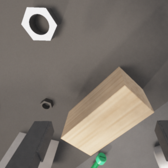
Measured left/right from the fingertips, the bolt located at (100, 160) sits 5 mm to the left.
Weighing the nut located at (46, 106) against the block located at (106, 113), the one closer to the hand is the block.
Along the tool axis, the bolt located at (100, 160) sits beyond the tool tip by 27 mm.
